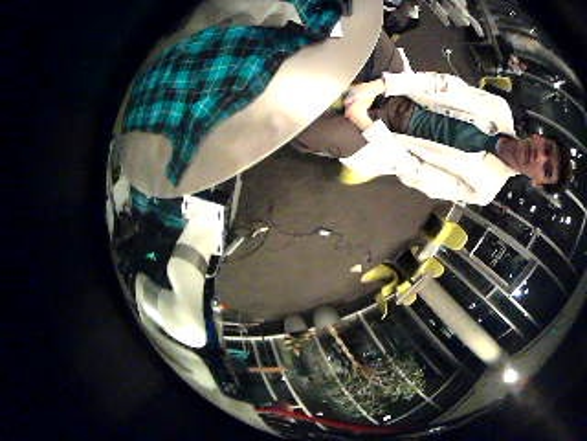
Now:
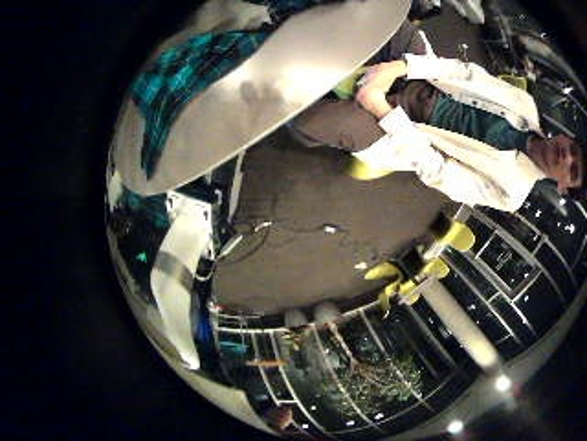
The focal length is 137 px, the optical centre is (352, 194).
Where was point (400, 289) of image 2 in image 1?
[397, 290]
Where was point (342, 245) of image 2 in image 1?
[337, 248]
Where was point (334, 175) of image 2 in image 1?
[327, 180]
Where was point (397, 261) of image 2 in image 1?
[392, 263]
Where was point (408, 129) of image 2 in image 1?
[387, 138]
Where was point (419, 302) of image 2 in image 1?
[417, 302]
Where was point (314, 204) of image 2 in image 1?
[309, 209]
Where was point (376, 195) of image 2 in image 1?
[368, 199]
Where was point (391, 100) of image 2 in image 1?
[373, 114]
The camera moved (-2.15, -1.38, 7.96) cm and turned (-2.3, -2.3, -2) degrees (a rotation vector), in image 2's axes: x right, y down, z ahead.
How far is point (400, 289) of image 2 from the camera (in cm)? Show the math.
Same point in image 1: (397, 290)
Lens distortion: too large to triangulate
Estimated depth ≈ 245.8 cm
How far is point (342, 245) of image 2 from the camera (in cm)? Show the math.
Same point in image 1: (337, 248)
Lens distortion: small
With the camera's turn undone = (337, 248) rotated by (2.3, 2.3, 2) degrees = (341, 241)
Parallax in y = 241 - 245 = -4 px, too small to triangulate
Estimated depth ≈ 152.5 cm
